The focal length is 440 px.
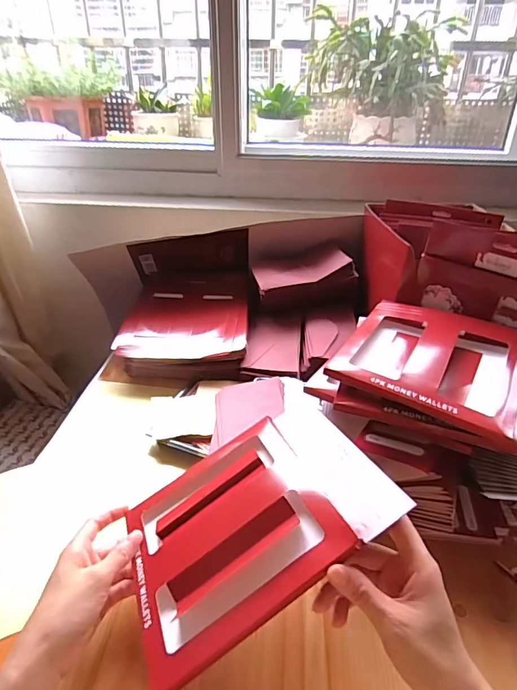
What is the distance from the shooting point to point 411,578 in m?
0.327

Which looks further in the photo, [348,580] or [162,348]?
[162,348]

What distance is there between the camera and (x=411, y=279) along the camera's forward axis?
66.6cm

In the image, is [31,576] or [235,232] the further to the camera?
[235,232]

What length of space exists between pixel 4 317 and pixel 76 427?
45.1cm

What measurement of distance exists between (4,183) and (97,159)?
19.5cm

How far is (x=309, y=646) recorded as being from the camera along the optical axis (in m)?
0.416

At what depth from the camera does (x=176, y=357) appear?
28.91 inches

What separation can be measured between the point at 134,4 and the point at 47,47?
0.379 meters

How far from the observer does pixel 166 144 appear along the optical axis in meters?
0.949

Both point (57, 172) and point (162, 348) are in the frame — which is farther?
point (57, 172)

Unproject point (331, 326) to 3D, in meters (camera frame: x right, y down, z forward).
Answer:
(0.132, -0.033, 0.800)

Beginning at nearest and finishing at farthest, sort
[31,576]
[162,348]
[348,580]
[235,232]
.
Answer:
1. [348,580]
2. [31,576]
3. [162,348]
4. [235,232]

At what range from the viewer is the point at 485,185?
88.5 cm

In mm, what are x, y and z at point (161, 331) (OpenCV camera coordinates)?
(-172, -24, 782)

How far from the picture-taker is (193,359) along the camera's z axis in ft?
2.389

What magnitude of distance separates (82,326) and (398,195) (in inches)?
32.35

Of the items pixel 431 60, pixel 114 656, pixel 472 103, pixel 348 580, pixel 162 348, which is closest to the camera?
pixel 348 580

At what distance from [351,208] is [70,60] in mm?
1078

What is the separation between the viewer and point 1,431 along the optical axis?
3.323 ft

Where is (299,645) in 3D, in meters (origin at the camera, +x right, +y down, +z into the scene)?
(0.039, 0.285, 0.417)

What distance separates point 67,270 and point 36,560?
70.8 cm

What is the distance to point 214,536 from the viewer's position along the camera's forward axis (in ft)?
1.318
